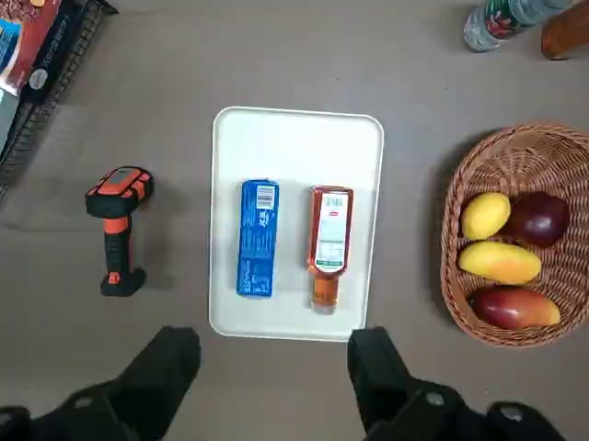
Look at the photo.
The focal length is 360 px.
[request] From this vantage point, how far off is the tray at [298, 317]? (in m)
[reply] 0.61 m from the camera.
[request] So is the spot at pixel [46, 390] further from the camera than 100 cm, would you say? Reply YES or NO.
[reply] NO
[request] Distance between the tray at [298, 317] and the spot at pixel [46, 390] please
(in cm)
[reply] Around 47 cm, point to point.
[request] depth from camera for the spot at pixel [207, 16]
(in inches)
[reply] 21 in or so.
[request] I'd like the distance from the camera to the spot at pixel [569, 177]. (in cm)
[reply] Approximately 55 cm.
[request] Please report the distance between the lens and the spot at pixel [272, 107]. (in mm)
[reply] 551 mm or so.
